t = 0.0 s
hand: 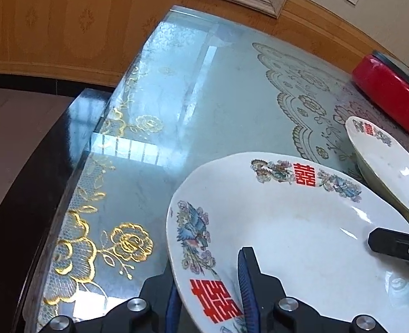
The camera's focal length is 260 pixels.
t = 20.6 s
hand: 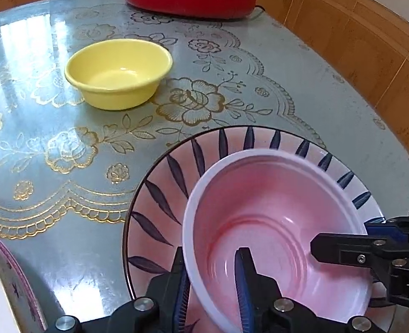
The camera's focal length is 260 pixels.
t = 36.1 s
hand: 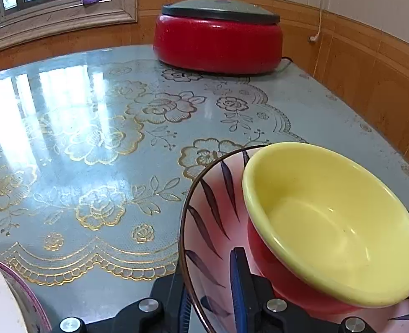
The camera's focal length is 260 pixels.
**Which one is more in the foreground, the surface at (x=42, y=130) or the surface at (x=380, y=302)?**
surface at (x=380, y=302)

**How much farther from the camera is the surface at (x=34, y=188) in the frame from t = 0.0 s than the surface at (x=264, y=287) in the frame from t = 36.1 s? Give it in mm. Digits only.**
414

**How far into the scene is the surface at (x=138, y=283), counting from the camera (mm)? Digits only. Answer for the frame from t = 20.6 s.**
108

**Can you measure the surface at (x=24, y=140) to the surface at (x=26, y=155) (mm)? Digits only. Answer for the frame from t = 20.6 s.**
22

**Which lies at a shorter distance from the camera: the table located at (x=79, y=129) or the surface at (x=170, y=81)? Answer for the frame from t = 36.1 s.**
table located at (x=79, y=129)

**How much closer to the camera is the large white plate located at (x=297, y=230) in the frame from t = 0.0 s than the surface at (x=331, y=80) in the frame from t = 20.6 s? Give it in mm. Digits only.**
263

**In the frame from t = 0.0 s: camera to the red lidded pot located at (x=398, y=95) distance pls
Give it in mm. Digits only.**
553

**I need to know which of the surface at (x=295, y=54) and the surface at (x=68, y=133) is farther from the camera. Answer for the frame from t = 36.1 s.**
surface at (x=295, y=54)

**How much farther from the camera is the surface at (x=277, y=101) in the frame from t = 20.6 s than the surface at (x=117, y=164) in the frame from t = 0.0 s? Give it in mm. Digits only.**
138

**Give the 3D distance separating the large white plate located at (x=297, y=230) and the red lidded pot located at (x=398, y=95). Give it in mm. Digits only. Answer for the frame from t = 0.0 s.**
665

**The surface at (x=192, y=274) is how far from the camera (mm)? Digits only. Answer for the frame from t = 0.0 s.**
96

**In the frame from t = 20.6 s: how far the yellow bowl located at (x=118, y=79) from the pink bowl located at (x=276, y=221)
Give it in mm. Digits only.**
245

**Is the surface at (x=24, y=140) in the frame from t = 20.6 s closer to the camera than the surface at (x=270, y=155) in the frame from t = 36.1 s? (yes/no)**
No.

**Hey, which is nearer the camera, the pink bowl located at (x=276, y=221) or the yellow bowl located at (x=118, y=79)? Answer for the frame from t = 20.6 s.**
pink bowl

